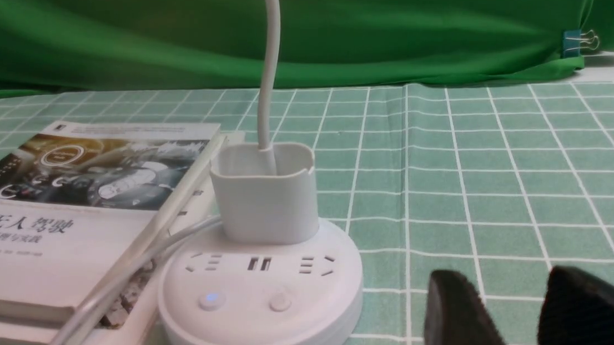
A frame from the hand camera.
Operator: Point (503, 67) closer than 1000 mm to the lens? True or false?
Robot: True.
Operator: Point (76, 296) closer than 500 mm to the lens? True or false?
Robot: True.
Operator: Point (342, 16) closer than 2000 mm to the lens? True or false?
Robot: True.
